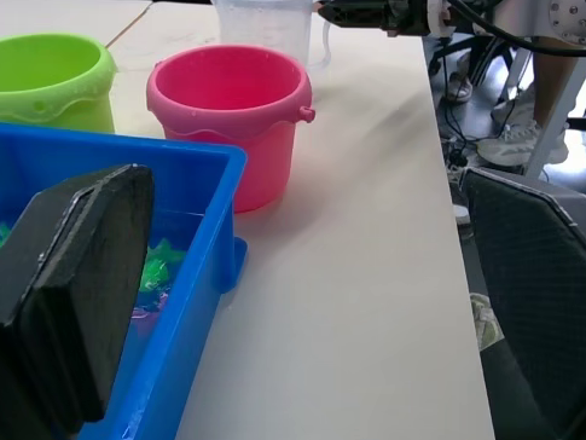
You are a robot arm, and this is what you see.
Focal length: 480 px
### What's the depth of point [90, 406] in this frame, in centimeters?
6.8

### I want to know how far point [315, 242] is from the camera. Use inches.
12.7

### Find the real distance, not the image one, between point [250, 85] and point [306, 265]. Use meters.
0.149

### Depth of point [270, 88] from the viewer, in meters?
0.353

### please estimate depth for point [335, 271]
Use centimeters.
30.2

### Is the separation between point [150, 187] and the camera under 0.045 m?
No

